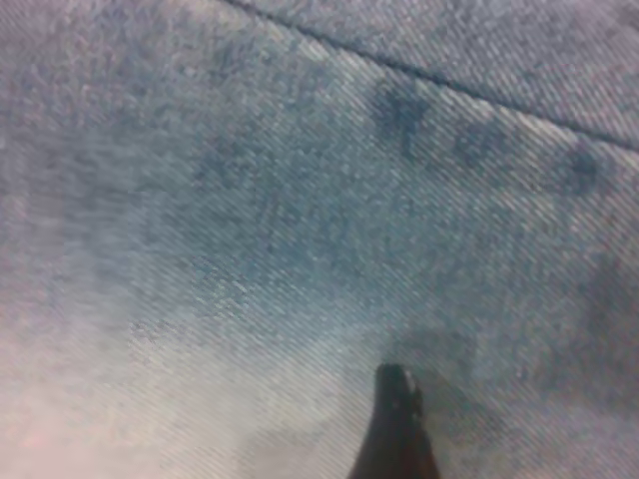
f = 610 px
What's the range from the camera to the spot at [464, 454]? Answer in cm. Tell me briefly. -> Roughly 12.3 cm from the viewpoint.
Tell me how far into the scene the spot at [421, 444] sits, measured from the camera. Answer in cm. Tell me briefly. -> I'd say 9.3 cm.
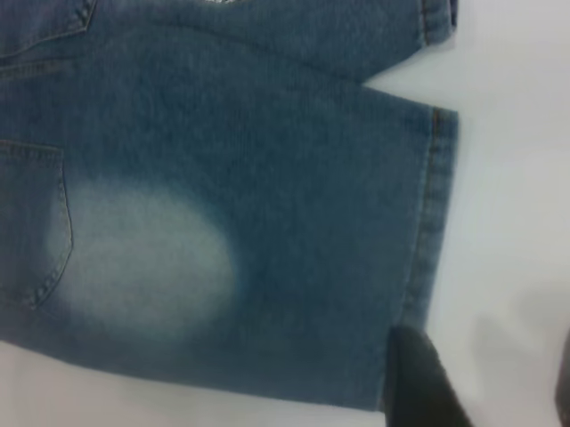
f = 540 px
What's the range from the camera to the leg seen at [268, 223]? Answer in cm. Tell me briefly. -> Roughly 35.0 cm from the viewpoint.
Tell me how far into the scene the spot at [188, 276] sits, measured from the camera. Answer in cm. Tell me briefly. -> I'd say 36.2 cm.
